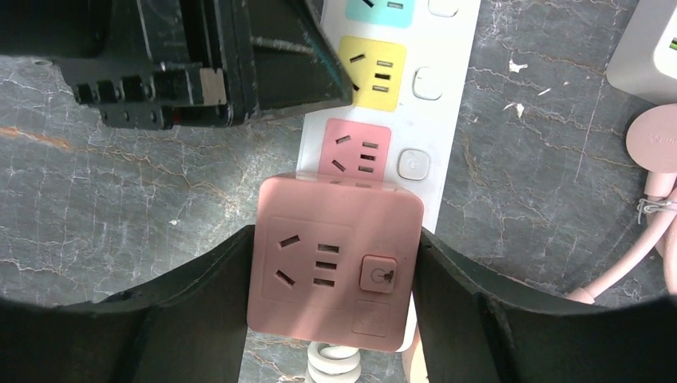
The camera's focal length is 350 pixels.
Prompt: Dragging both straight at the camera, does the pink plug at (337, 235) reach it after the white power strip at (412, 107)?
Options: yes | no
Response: no

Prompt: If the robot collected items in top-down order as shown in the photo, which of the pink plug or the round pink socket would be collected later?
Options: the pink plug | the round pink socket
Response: the pink plug

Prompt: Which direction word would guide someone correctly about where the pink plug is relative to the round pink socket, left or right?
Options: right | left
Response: left

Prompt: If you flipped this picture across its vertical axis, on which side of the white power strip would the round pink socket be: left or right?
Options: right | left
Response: left

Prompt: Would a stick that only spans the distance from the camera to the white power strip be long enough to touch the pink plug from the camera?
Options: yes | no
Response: yes

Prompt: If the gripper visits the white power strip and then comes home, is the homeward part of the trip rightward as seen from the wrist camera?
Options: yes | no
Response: no

